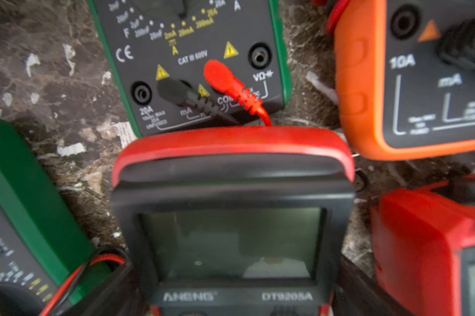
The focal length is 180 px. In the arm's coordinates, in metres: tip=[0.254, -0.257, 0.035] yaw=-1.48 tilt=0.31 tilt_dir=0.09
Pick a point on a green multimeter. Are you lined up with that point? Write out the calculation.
Green multimeter: pixel (162, 37)
Spot straight below the gripper: (238, 257)
Offset right in the image ~ -0.032 m
Offset up in the image ~ 0.100 m
Image right, in the arm's axes = (cos(yaw), sin(yaw)) = (cos(-1.48), sin(-1.48)) = (0.091, -0.996)
Image up, in the arm's axes = (-sin(yaw), cos(yaw)) = (0.996, 0.091)
Move = offset right * image right + offset up * image up = -0.032 * (0.091, -0.996) + 0.100 * (0.996, 0.091) = (0.097, 0.041) m
Target = tip + move = (0.254, -0.257) + (0.097, 0.041) = (0.351, -0.216) m
Length of the move = sqrt(0.097**2 + 0.041**2) = 0.105 m
Lined up (within 0.02 m)? 0.105 >= 0.02, so no
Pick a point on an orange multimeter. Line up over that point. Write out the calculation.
Orange multimeter: pixel (417, 49)
Spot straight below the gripper: (238, 257)
Offset right in the image ~ 0.060 m
Offset up in the image ~ 0.089 m
Image right, in the arm's axes = (cos(yaw), sin(yaw)) = (cos(-1.48), sin(-1.48)) = (0.091, -0.996)
Image up, in the arm's axes = (-sin(yaw), cos(yaw)) = (0.996, 0.091)
Move = offset right * image right + offset up * image up = 0.060 * (0.091, -0.996) + 0.089 * (0.996, 0.091) = (0.094, -0.052) m
Target = tip + move = (0.254, -0.257) + (0.094, -0.052) = (0.348, -0.309) m
Length of the move = sqrt(0.094**2 + (-0.052)**2) = 0.107 m
Lined up before the move (within 0.02 m)? 0.107 >= 0.02, so no
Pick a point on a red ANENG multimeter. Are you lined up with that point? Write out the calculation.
Red ANENG multimeter: pixel (232, 202)
Spot straight below the gripper: (238, 257)
Offset right in the image ~ -0.001 m
Offset up in the image ~ 0.043 m
Image right, in the arm's axes = (cos(yaw), sin(yaw)) = (cos(-1.48), sin(-1.48)) = (0.091, -0.996)
Image up, in the arm's axes = (-sin(yaw), cos(yaw)) = (0.996, 0.091)
Move = offset right * image right + offset up * image up = -0.001 * (0.091, -0.996) + 0.043 * (0.996, 0.091) = (0.043, 0.005) m
Target = tip + move = (0.254, -0.257) + (0.043, 0.005) = (0.297, -0.252) m
Length of the move = sqrt(0.043**2 + 0.005**2) = 0.043 m
Lined up (within 0.02 m)? 0.043 >= 0.02, so no
